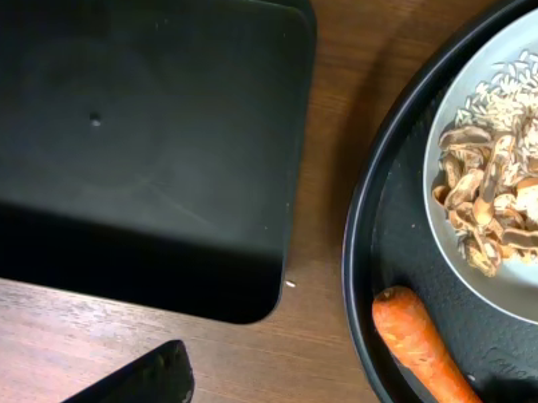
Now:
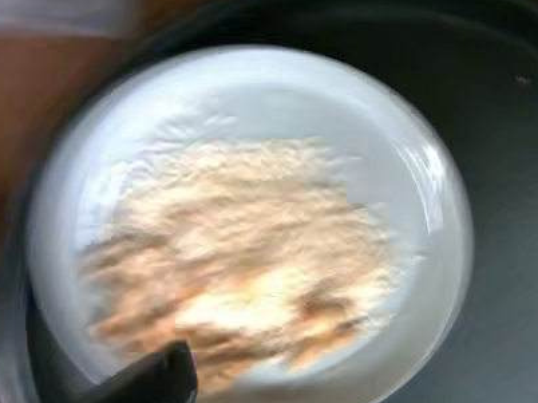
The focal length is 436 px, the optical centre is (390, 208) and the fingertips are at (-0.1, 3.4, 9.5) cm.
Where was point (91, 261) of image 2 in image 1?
[456, 136]
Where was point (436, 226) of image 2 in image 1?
out of view
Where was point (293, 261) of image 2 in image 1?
out of view
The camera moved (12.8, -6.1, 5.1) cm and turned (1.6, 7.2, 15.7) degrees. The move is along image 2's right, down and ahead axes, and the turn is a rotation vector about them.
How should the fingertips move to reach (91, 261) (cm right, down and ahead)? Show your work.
In image 1: (456, 136)
Lens distortion: small
With the camera's turn undone = (456, 136) rotated by (-1.6, -7.2, -15.7) degrees = (381, 141)
Shift in x = 381 - 91 = 290 px
Pixels from centre = 381 - 390 = -9 px
Depth = (focal length × move right - pixels from centre × move ahead) / shift = (436 × 12.8 - (-9) × 5.1) / 290 = (5580.8 - (-45.9)) / 290 = 5626.7 / 290 = 19.4 cm
Right of the camera ≈ -13.5 cm
Down from the camera ≈ 2.4 cm
From the fingertips = (right, down, depth) - fingertips = (-13.5, 2.4, 19.4) - (-0.1, 3.4, 9.5) = (-13.4, -1.0, 9.9) cm
If I closed now, would that point be between the fingertips? no
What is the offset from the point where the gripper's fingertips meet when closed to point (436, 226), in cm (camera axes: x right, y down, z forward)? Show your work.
In image 1: out of view, so can't triangulate
Depth ≈ 22.2 cm
Right of the camera = (x - centre x) × depth / focal length = (436 - 390) × 22.2 / 436 = 2.3 cm
Down from the camera = (y - centre y) × depth / focal length = (226 - 208) × 22.2 / 436 = 0.9 cm
From the fingertips = (right, down, depth) - fingertips = (2.3, 0.9, 22.2) - (-0.1, 3.4, 9.5) = (2.4, -2.5, 12.7) cm
If I closed now, would that point be between the fingertips? no
